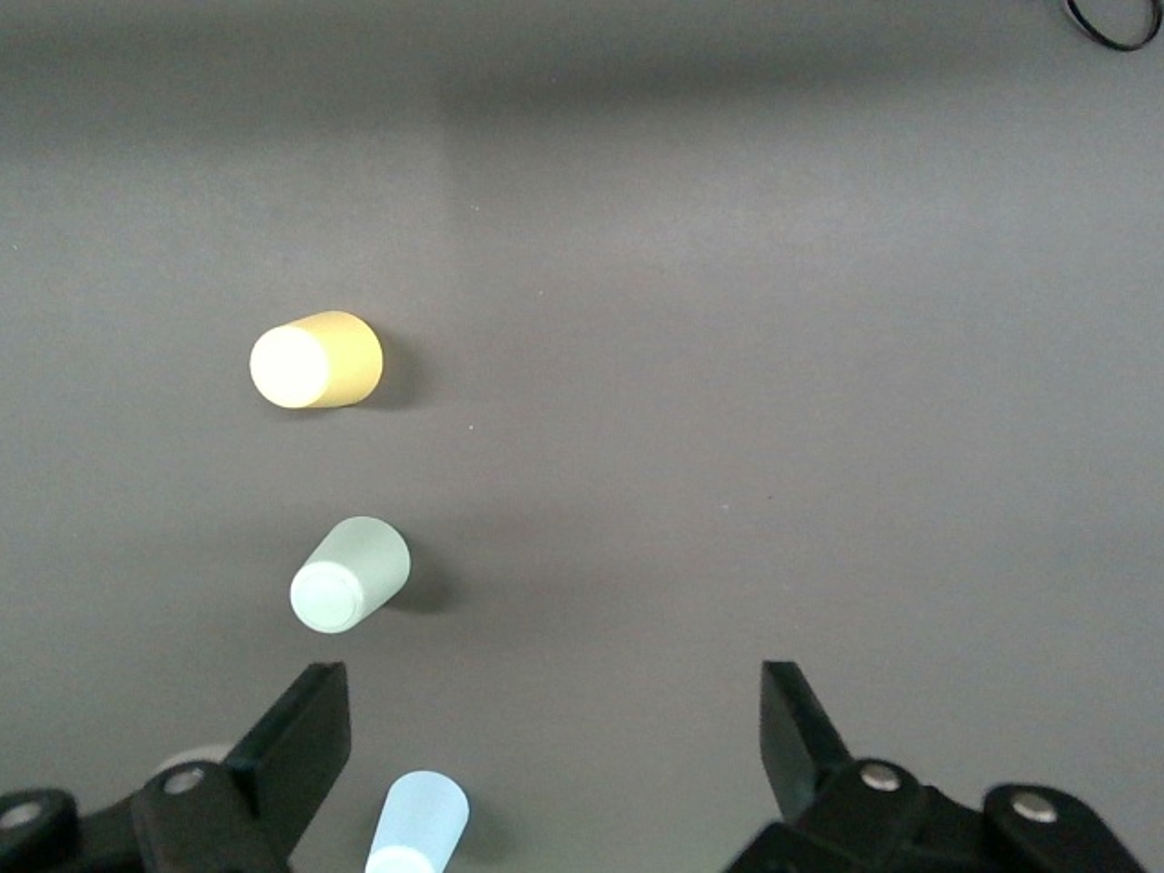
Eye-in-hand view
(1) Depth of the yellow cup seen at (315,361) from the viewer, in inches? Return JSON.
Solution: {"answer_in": 19}
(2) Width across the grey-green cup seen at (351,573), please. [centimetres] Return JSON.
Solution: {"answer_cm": 6}
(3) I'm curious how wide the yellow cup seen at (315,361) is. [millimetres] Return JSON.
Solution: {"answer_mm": 104}
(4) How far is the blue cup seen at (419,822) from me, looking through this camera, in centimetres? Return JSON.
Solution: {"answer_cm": 58}
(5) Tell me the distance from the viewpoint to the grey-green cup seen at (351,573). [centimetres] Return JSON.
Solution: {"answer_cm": 51}
